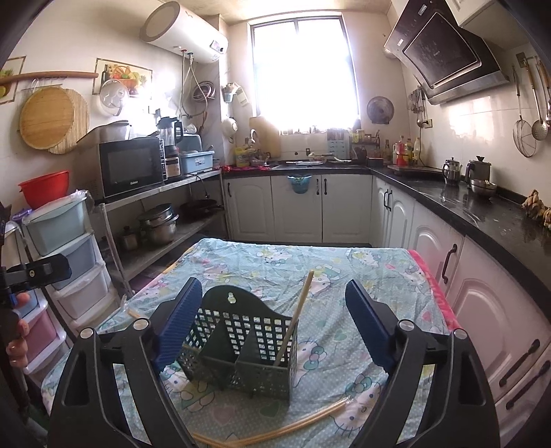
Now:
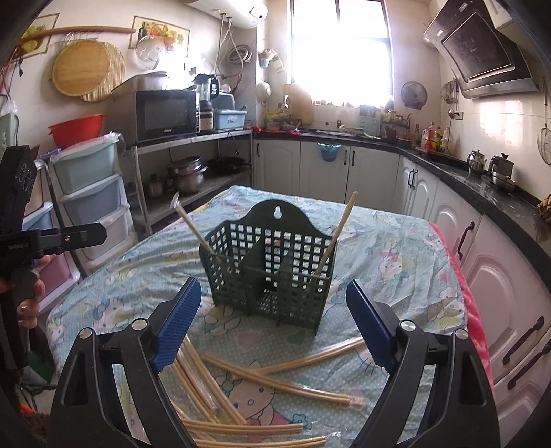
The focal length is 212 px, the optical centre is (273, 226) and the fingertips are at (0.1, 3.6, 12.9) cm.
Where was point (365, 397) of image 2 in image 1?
out of view
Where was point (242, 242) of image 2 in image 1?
[204, 322]
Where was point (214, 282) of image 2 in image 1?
[184, 364]
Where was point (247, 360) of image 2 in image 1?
[224, 434]
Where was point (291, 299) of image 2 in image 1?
[258, 378]
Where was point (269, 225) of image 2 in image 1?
[226, 309]
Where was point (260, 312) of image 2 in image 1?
[232, 388]
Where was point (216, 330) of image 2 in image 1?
[193, 406]
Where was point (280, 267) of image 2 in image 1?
[244, 346]
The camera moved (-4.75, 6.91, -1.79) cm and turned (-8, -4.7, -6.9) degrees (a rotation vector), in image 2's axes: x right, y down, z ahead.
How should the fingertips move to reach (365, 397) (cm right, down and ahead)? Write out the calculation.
Same point in image 1: out of view, so can't triangulate
Estimated depth: about 17.3 cm
Right of the camera: about 11.1 cm
Down from the camera: about 20.6 cm
Offset = (right, down, depth) - fingertips = (11.1, 20.6, 17.3) - (0.1, 3.6, 12.9) = (11.0, 17.0, 4.4) cm
Between the fingers? no
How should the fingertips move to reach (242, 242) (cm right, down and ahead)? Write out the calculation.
Same point in image 1: (204, 322)
Lens distortion: too large to triangulate
Estimated depth: about 36.1 cm
Right of the camera = (x - centre x) * depth / focal length = (242 - 273) * 36.1 / 212 = -5.3 cm
Down from the camera = (y - centre y) * depth / focal length = (242 - 226) * 36.1 / 212 = 2.7 cm
Offset = (right, down, depth) - fingertips = (-5.3, 2.7, 36.1) - (0.1, 3.6, 12.9) = (-5.4, -0.9, 23.2) cm
Between the fingers? no
